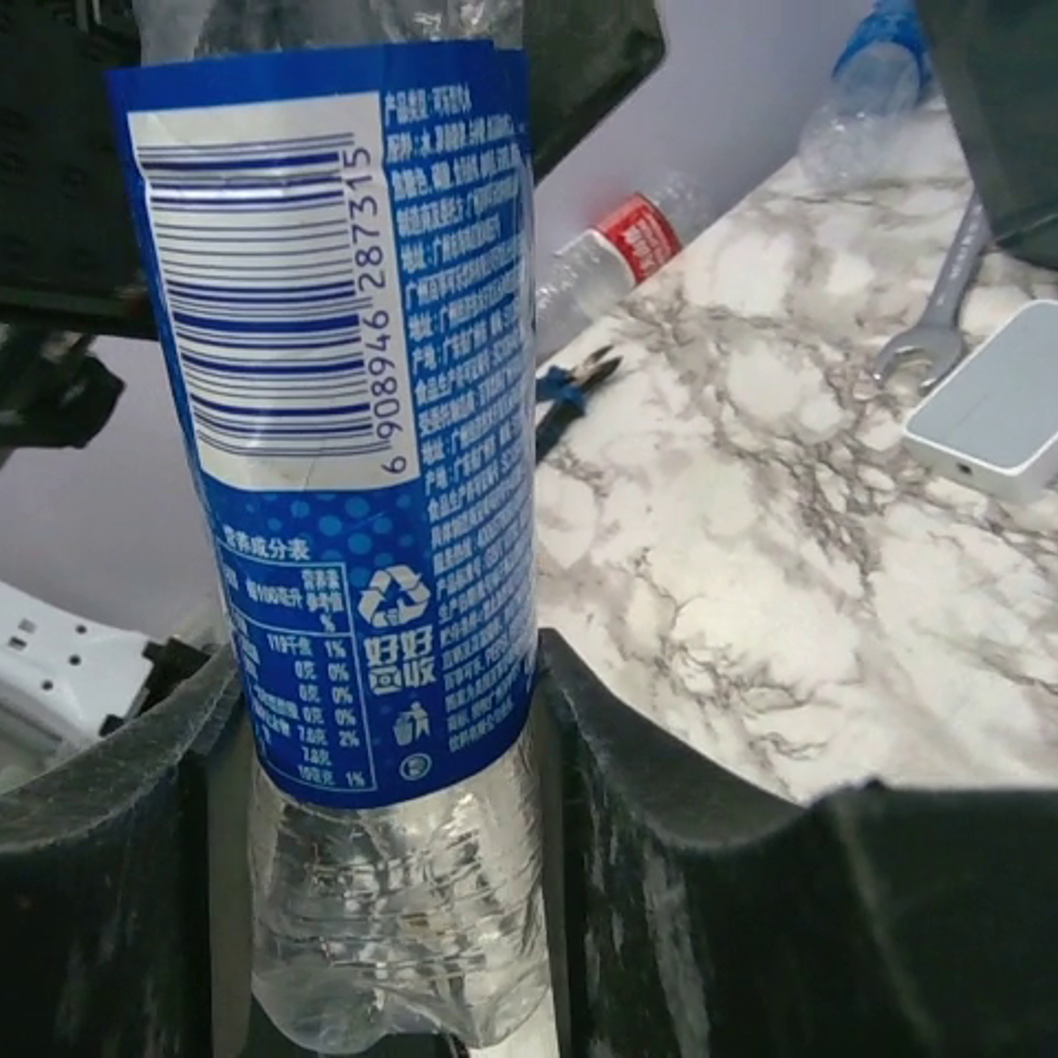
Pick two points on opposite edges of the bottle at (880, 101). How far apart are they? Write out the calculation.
Physical size ≈ 6.0 cm
Opposite edges: (834, 78), (907, 115)
Apparent size = √((907 − 834)² + (115 − 78)²) = 82 px
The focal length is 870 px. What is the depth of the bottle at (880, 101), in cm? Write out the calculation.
Depth = focal length × physical size ÷ apparent size = 870 × 6.0 ÷ 82 = 63.7 cm
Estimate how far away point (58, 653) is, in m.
0.46
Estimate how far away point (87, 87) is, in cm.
13.6
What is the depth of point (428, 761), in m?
0.11
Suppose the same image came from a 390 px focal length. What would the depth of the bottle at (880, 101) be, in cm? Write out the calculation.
Depth = focal length × physical size ÷ apparent size = 390 × 6.0 ÷ 82 = 28.5 cm
